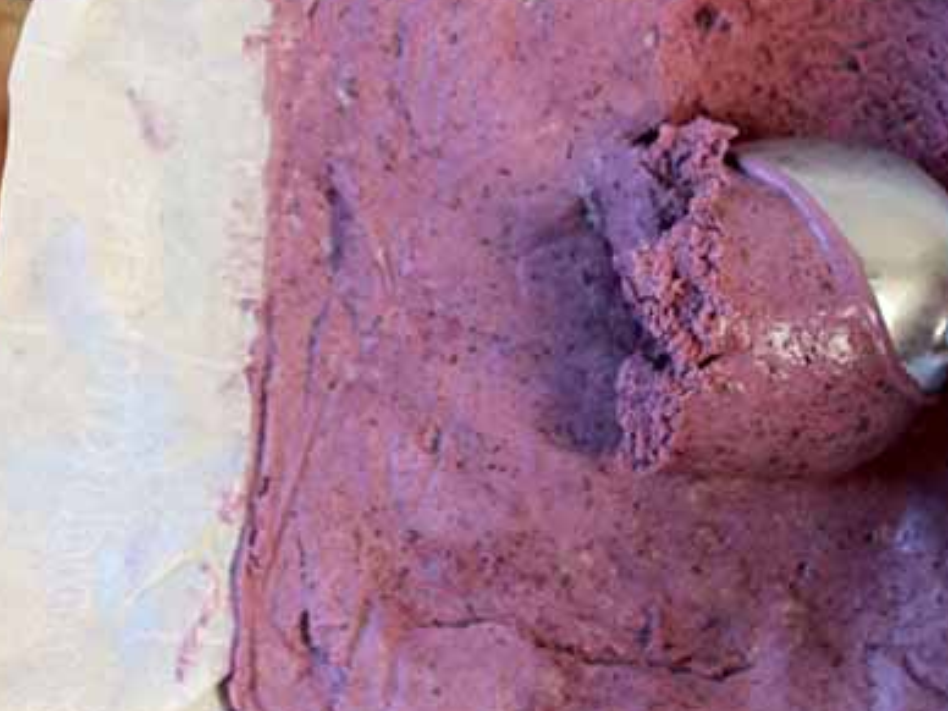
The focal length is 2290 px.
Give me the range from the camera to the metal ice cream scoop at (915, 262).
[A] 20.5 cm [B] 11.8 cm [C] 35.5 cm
[C]
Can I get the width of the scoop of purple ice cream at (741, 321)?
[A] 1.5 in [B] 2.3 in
[B]
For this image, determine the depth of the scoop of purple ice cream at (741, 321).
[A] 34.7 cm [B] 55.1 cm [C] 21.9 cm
[A]
